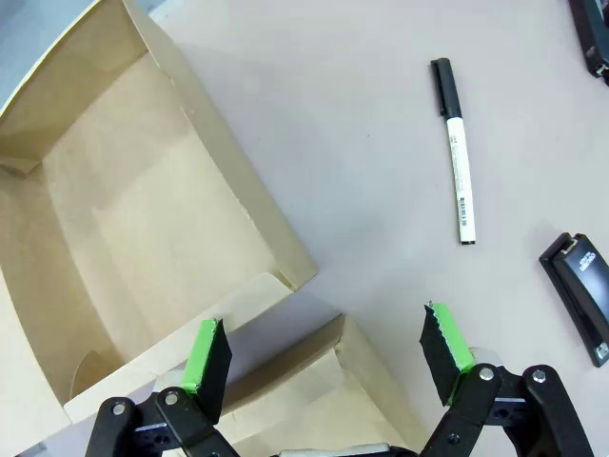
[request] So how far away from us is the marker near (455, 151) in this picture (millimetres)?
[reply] 231 mm
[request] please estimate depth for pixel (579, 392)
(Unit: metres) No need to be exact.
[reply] 0.21 m
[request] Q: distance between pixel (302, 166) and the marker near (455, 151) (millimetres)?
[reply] 114 mm
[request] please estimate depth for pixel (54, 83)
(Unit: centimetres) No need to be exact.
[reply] 21 cm
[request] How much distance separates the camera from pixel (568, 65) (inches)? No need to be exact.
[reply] 9 in
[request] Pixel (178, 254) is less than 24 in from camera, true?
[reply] Yes
